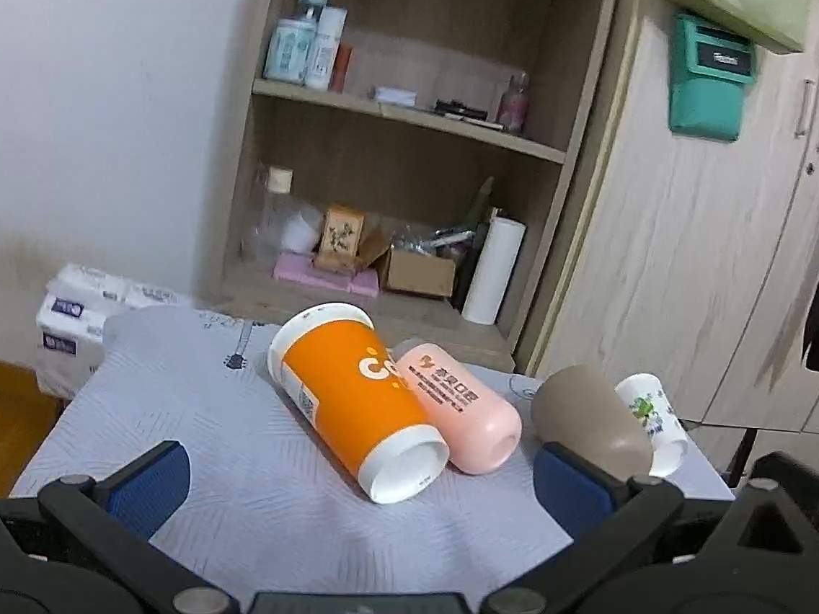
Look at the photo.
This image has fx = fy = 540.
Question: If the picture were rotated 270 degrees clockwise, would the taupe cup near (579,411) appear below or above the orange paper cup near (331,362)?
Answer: above

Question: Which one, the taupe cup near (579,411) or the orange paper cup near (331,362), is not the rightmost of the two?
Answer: the orange paper cup

